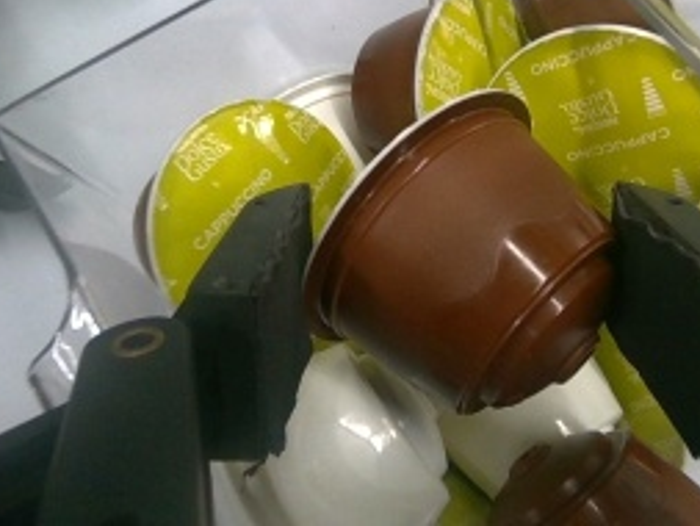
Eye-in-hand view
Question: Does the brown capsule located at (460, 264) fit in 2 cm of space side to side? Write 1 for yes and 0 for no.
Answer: 0

